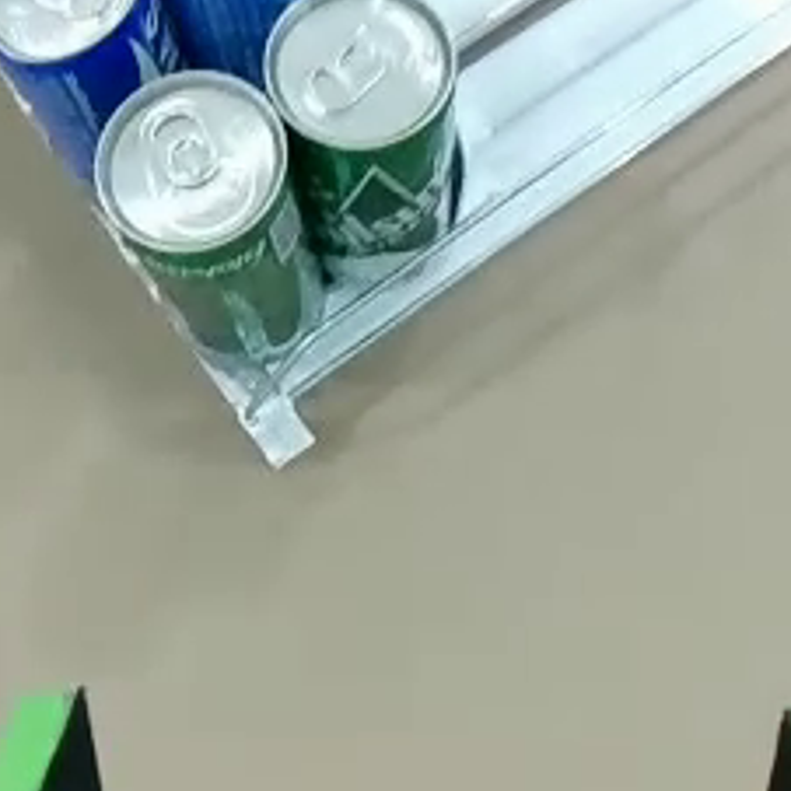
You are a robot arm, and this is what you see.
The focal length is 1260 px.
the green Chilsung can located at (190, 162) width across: 46 millimeters
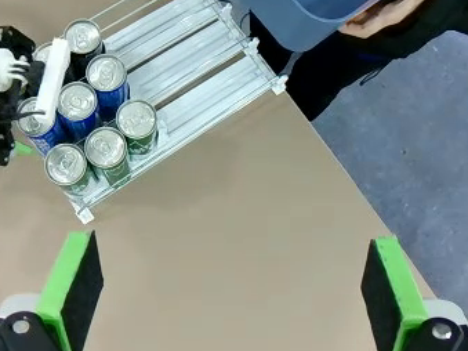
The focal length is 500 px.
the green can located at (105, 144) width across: 48 millimeters
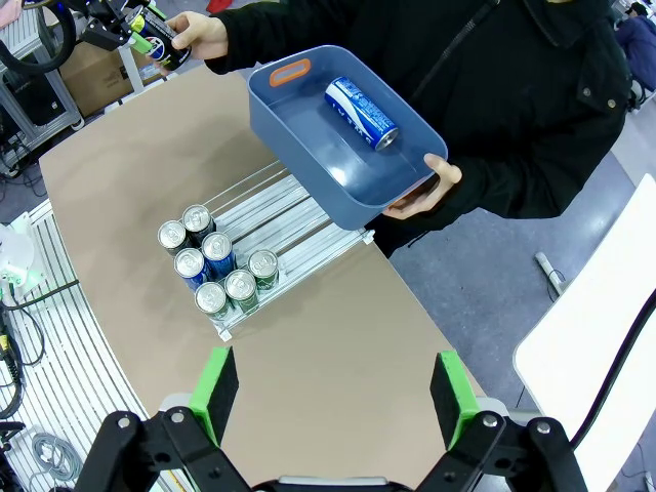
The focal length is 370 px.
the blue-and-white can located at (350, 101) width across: 53 millimeters
